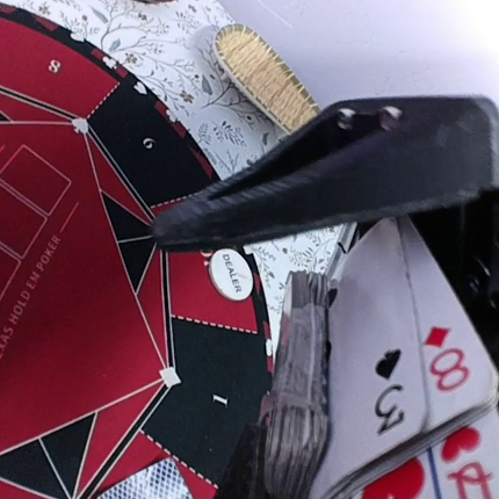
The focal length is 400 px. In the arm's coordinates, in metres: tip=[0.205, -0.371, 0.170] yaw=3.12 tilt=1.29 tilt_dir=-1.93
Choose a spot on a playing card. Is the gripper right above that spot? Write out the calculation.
Playing card: pixel (378, 412)
Going straight down, the gripper lands at: (74, 454)
Offset right in the image ≈ -0.011 m (measured in the arm's xy plane; from this camera angle, the point appears right of the landing spot)
Offset up in the image ≈ -0.001 m
Image right, in the arm's axes = (cos(yaw), sin(yaw)) = (cos(3.12), sin(3.12)) = (-1.000, 0.022)
Image up, in the arm's axes = (-sin(yaw), cos(yaw)) = (-0.022, -1.000)
Move = offset right × image right + offset up × image up = -0.011 × (-1.000, 0.022) + (-0.001) × (-0.022, -1.000) = (0.011, 0.001) m
Goal = tip + move = (0.205, -0.371) + (0.011, 0.001) = (0.216, -0.370) m
Distance to move = √(0.011² + 0.001²) = 0.011 m
Lined up (within 0.02 m)? 0.011 < 0.02, so yes
